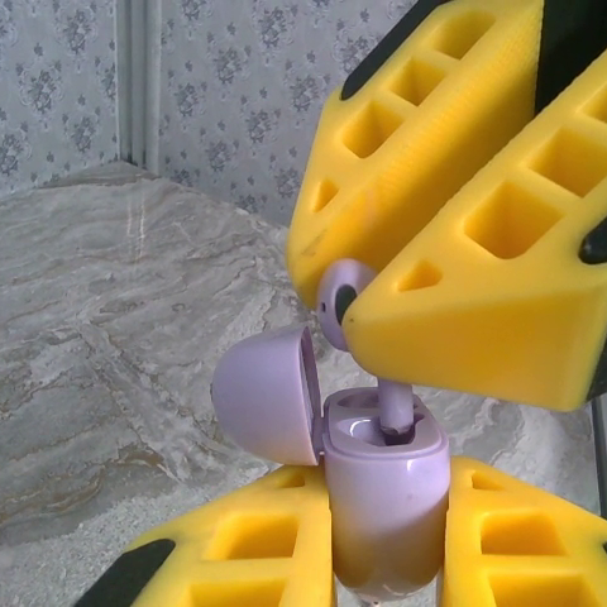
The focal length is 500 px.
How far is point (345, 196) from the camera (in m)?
0.08
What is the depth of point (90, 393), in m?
0.39
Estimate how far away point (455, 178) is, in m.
0.09
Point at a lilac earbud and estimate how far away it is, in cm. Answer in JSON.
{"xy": [345, 277], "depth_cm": 8.0}
